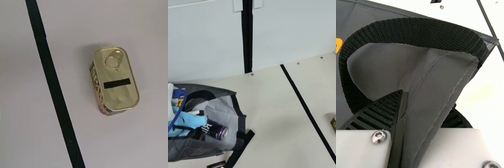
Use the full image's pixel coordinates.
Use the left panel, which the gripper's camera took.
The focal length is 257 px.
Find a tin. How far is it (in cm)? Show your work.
Position in the image: (114, 79)
Edges: (105, 47), (121, 112)
Apparent span = √((121 − 105)² + (112 − 47)²) = 67 px
Physical span ≈ 10.4 cm
Distance from the camera = focal length × physical span ÷ apparent span = 257 × 10.4 ÷ 67 = 39.9 cm
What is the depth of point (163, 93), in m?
0.45
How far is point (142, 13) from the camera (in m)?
0.50
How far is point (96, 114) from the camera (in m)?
0.41
